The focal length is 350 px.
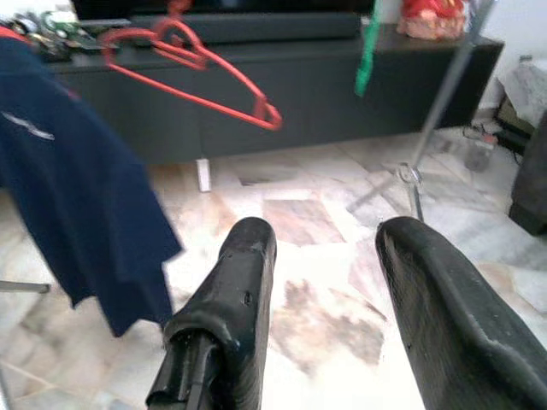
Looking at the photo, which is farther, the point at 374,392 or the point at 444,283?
the point at 374,392

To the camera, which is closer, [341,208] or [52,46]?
[52,46]

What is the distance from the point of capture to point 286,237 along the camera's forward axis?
1205mm

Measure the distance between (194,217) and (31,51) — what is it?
2.985 feet

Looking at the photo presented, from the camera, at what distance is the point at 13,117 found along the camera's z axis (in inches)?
17.66

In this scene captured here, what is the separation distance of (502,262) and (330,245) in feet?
1.903

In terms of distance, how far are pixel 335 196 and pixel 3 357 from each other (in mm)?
1151

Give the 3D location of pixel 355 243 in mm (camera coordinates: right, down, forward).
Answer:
(287, 145, 1199)

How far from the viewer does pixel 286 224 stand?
1.260 metres

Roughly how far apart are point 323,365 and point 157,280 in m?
0.519

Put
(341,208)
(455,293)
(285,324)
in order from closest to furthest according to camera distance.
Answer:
(455,293)
(285,324)
(341,208)

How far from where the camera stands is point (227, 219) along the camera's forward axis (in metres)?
1.274

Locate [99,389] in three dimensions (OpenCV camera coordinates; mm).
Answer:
(-408, 441, 803)

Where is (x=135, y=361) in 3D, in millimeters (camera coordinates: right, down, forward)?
(-343, 400, 853)

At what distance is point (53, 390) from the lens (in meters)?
0.801

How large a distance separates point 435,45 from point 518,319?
4.568ft

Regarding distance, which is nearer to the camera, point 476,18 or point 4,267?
point 476,18

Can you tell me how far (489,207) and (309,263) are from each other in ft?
2.693

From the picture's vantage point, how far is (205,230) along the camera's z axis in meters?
1.227

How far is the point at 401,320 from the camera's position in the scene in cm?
8.8

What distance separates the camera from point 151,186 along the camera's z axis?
429mm

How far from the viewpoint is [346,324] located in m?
0.953

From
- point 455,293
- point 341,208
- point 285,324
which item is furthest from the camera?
point 341,208
